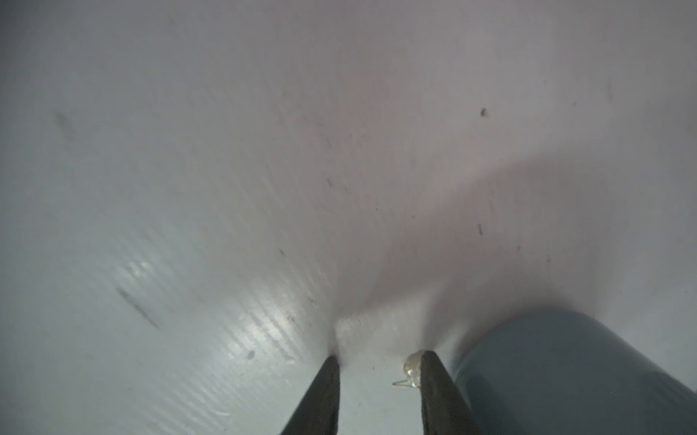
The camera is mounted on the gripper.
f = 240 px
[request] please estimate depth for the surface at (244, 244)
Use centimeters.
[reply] 7.0 cm
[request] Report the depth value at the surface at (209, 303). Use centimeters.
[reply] 7.5 cm
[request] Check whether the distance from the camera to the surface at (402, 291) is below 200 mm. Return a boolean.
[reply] True
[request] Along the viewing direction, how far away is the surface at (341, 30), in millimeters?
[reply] 56 mm
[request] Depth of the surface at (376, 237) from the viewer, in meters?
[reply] 0.077 m
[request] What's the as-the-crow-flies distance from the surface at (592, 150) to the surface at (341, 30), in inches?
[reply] 3.4 in
